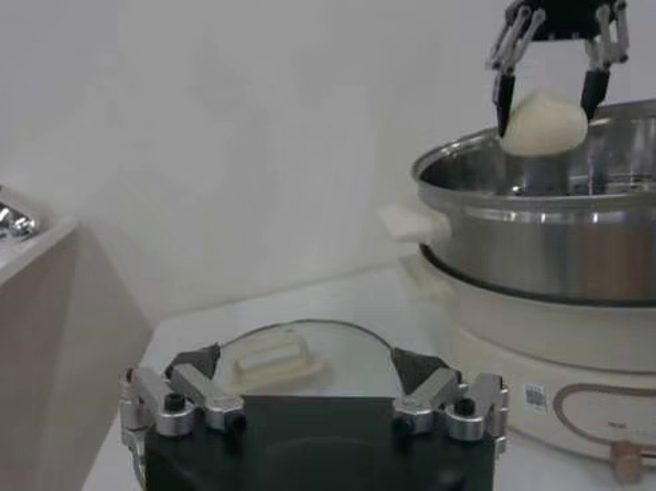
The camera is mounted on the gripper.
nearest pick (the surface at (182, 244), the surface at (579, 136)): the surface at (579, 136)
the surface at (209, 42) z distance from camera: 59.8 centimetres
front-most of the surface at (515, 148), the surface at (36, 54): the surface at (515, 148)
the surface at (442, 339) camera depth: 53.9 centimetres
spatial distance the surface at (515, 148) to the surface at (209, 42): 42.5 centimetres
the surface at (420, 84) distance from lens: 64.6 centimetres
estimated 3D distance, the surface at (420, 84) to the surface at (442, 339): 36.1 centimetres
